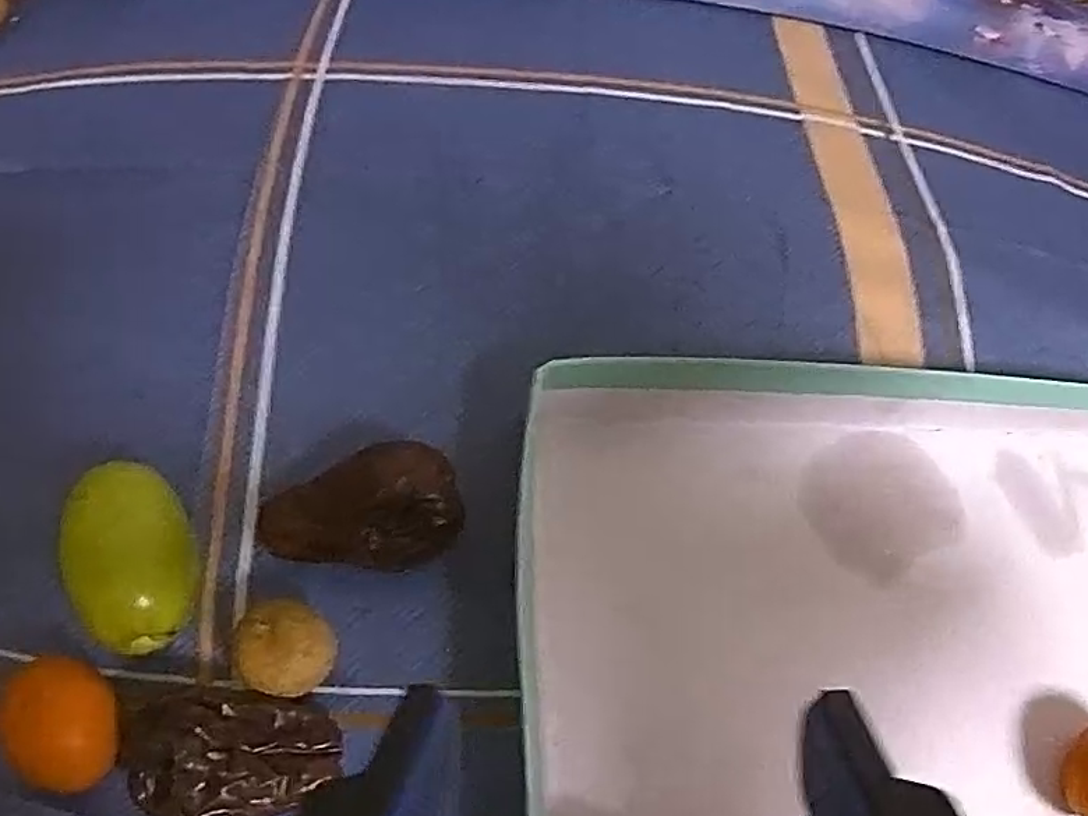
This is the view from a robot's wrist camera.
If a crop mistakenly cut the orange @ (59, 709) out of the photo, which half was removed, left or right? left
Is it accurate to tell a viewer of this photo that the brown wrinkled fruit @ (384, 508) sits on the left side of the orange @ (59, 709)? no
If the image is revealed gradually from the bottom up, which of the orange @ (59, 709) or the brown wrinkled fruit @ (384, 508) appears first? the orange
